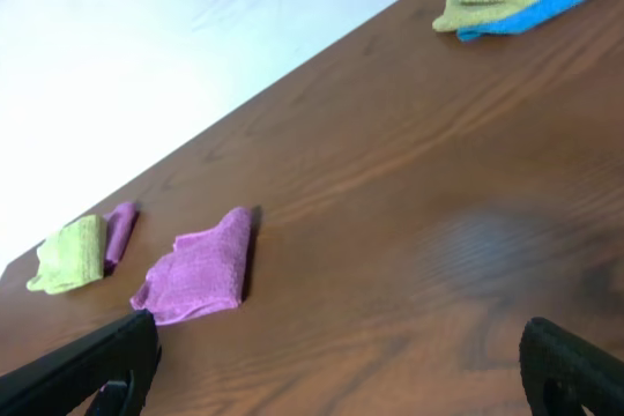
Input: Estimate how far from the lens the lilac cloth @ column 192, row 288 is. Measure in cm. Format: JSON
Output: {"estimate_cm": 43}
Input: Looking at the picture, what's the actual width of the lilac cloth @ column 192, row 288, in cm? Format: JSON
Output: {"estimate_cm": 15}
